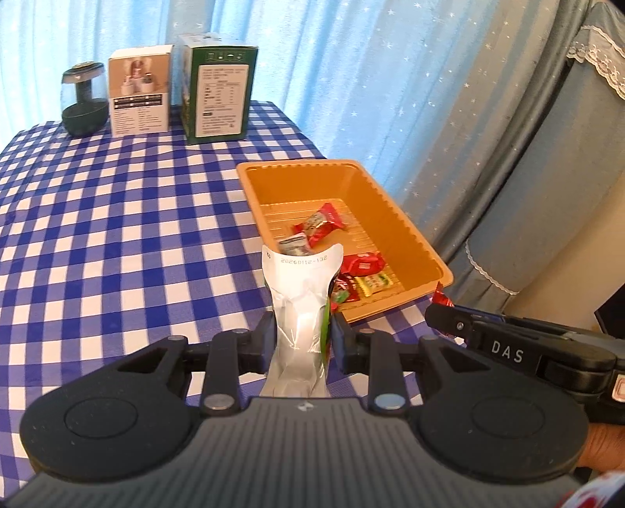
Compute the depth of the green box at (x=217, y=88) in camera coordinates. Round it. 47 centimeters
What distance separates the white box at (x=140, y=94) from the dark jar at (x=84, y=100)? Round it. 16 centimeters
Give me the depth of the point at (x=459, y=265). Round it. 122 centimeters
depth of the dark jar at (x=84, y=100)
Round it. 46 centimeters
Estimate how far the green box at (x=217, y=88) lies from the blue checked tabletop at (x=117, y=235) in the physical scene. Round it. 32 centimeters
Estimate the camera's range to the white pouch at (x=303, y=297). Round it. 15 centimeters
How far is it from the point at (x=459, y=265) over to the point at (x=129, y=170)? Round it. 131 centimeters
